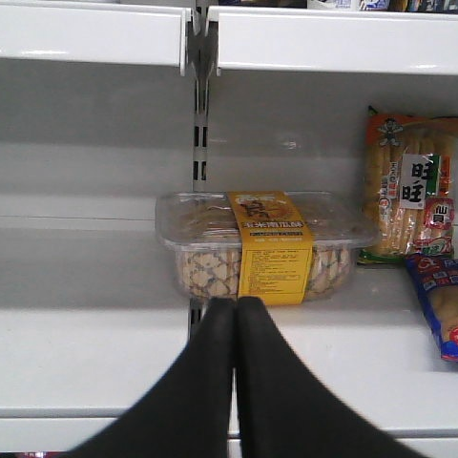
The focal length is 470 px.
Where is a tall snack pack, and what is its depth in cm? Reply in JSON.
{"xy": [409, 202], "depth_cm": 60.2}
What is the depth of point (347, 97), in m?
0.623
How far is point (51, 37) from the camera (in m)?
0.258
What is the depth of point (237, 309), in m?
0.107
